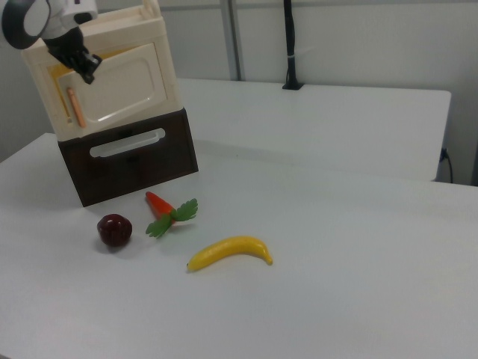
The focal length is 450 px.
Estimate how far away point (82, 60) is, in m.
0.952
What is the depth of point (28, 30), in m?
0.741
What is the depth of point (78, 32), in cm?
90.9
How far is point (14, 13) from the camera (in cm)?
71.7
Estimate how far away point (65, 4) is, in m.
0.838
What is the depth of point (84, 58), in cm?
94.2
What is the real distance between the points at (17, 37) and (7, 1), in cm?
5.5
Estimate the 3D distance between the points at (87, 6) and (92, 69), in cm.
14.2
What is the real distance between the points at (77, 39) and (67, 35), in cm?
2.6
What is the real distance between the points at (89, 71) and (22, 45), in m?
0.224
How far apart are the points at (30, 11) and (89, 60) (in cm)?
21.9
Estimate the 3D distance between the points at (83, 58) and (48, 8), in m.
0.169
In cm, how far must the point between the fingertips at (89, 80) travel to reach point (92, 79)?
1.7
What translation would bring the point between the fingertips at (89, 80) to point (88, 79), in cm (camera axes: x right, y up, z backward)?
0.3, -0.2, 1.8
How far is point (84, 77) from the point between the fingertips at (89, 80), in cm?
2.9
